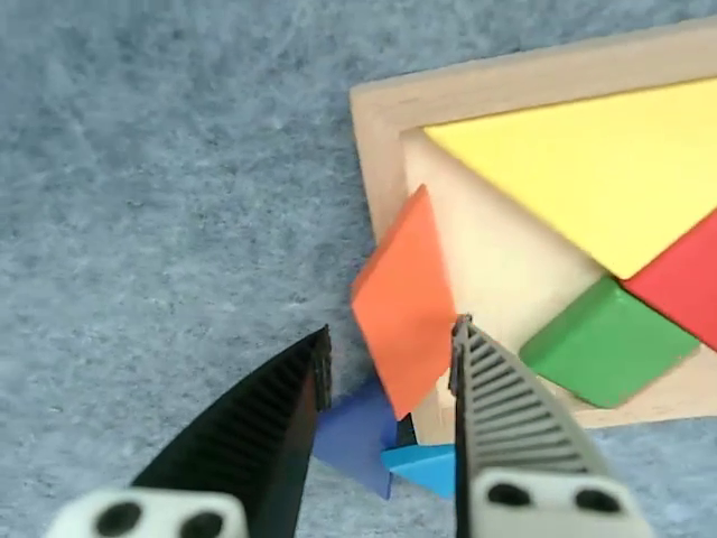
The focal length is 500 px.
- farther from camera: the light blue triangle at pixel <427, 465> or the green square?
- Looking at the light blue triangle at pixel <427, 465> and the green square, the one further back is the light blue triangle.
- how far is it the yellow triangle at pixel <616, 170> to the light blue triangle at pixel <427, 465>
- Going straight from the yellow triangle at pixel <616, 170> to the light blue triangle at pixel <427, 465> covers 0.114 meters.
- How wide is the green square, so I know how far to open the claw?
- The green square is approximately 0.034 meters in width.
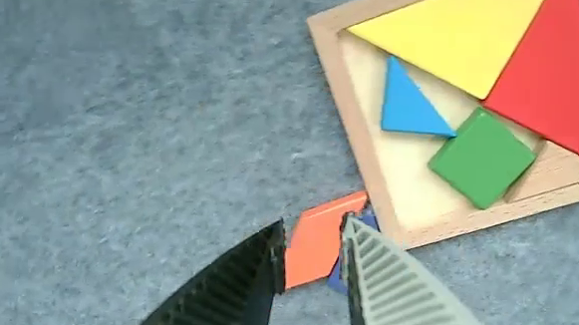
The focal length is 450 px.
- how far is it the small blue triangle at pixel <408, 111> to the yellow triangle at pixel <460, 34>
- Going straight from the small blue triangle at pixel <408, 111> to the yellow triangle at pixel <460, 34> covers 0.039 meters.
